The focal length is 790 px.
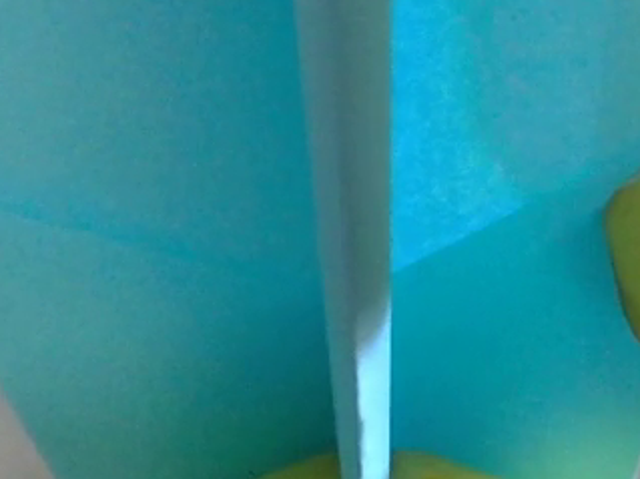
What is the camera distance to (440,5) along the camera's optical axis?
0.09m

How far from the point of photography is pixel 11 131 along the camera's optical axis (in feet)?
0.28

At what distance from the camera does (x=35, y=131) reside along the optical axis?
0.09 m

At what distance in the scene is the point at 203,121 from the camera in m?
0.09

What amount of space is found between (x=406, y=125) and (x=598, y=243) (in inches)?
1.17

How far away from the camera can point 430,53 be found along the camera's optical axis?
0.09 metres

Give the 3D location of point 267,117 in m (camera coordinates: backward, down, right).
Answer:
(-0.090, -0.014, -0.006)

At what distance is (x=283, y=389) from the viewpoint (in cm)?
9.6

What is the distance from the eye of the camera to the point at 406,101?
0.09 metres

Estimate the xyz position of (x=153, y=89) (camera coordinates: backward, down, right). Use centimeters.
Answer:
(-8.8, -1.7, -1.8)

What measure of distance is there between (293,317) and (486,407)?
28 mm

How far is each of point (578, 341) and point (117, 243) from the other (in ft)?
0.19

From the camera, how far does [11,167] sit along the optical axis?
0.09m

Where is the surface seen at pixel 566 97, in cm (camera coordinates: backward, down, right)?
(-9.6, -1.8, 3.1)

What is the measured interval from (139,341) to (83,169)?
0.02 metres

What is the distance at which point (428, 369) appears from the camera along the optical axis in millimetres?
99

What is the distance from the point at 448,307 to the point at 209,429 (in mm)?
33

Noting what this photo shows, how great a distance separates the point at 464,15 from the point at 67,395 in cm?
6.5
